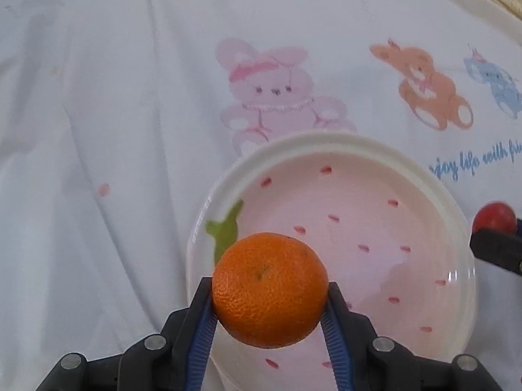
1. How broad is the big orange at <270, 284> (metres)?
I'd put it at 0.041 m.
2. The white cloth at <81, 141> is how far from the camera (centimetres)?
Roughly 19.8 cm.
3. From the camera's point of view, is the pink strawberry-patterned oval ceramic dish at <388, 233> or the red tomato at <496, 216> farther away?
the pink strawberry-patterned oval ceramic dish
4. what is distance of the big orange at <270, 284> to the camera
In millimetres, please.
About 95 mm.
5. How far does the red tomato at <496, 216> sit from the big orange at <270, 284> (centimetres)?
Best guess: 13.9 cm.
